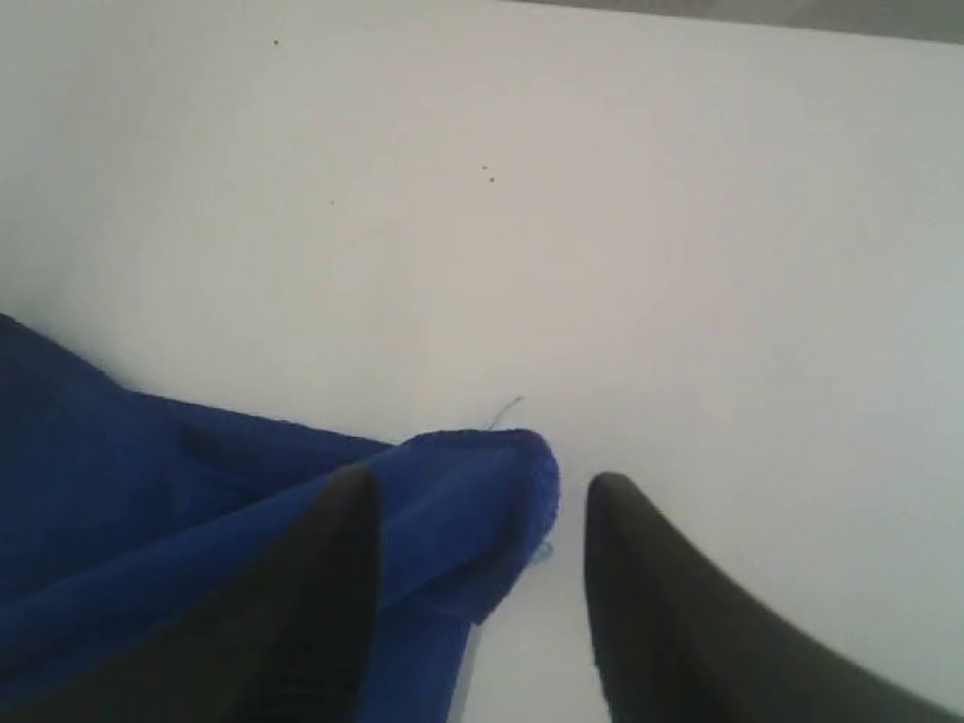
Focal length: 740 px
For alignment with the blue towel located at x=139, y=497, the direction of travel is left.
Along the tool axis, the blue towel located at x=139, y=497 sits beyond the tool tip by 115 mm.
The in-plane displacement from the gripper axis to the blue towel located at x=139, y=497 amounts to 112 mm to the left and 69 mm down.
